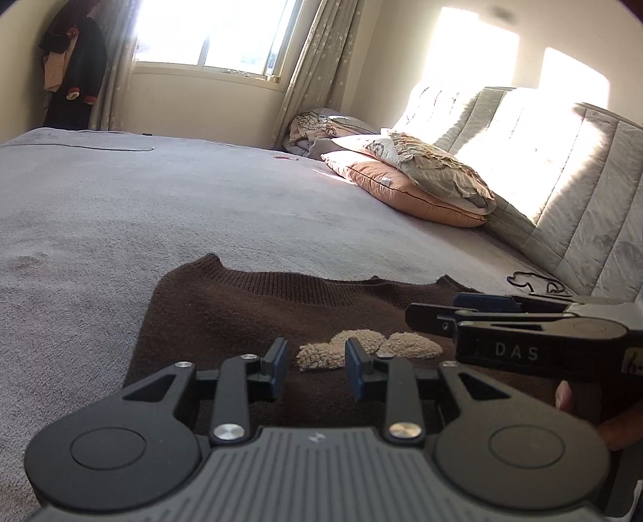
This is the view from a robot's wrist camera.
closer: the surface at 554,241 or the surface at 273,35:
surface at 554,241
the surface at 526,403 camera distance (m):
0.06
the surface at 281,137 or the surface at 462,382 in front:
surface at 462,382
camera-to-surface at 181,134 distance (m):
2.06
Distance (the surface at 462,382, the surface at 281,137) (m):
2.43
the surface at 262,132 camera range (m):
2.27
